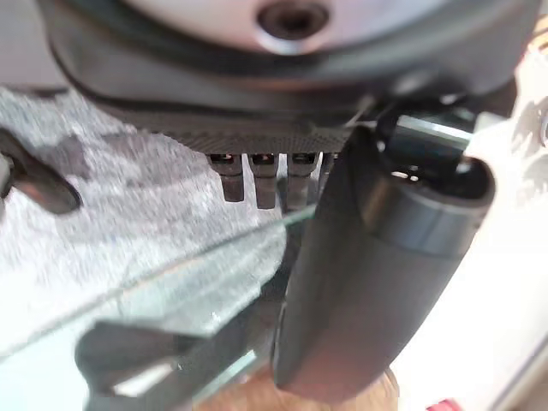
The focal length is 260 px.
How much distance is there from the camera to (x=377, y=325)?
65 mm

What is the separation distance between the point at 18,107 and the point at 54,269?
0.327m

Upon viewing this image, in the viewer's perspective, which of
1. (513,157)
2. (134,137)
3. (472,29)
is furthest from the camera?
(513,157)

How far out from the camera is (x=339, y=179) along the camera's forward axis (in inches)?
2.37

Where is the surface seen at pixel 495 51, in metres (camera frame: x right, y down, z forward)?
(0.034, -0.027, 0.042)

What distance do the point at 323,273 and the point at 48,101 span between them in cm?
60.2

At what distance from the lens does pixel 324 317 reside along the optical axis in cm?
7.0

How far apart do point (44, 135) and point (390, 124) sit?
2.043 ft

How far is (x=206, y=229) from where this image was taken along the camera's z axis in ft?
1.979

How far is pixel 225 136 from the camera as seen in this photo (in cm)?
7.3

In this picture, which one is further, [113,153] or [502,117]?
[113,153]

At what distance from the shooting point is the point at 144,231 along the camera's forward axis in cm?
56.7

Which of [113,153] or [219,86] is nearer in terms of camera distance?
[219,86]

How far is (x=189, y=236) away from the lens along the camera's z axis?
59.9cm

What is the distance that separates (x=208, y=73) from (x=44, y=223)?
2.199ft

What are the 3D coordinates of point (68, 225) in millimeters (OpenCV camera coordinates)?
(-449, 17, 528)

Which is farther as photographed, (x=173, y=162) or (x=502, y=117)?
(x=173, y=162)

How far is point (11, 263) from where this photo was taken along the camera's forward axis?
52.9cm

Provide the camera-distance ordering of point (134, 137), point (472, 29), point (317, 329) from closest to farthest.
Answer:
point (472, 29) → point (317, 329) → point (134, 137)

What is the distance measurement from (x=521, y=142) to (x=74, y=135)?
3.894ft

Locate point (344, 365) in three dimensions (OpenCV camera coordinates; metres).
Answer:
(0.017, 0.044, 0.077)

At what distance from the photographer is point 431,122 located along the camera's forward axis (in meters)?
0.050

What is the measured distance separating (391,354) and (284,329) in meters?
0.034
